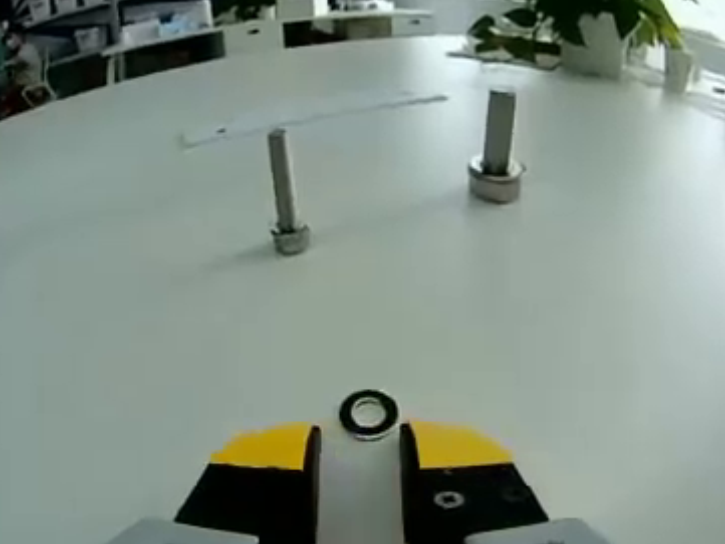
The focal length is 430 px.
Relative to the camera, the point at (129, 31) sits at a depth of 256.6 cm.
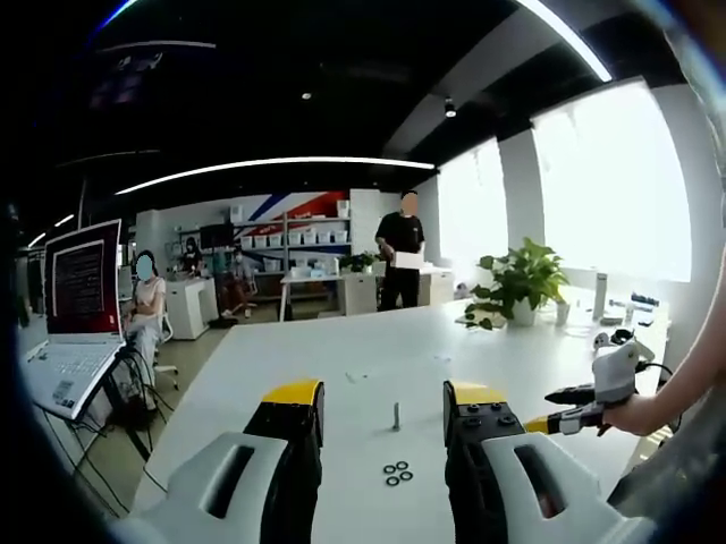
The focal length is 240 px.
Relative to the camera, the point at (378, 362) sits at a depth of 64.7 cm.
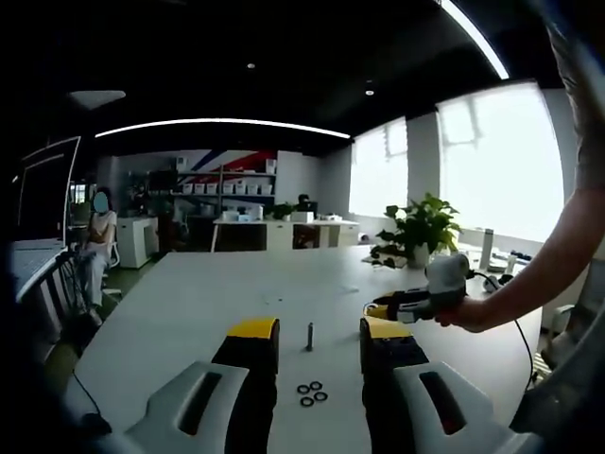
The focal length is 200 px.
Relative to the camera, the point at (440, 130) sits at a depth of 218.9 cm.
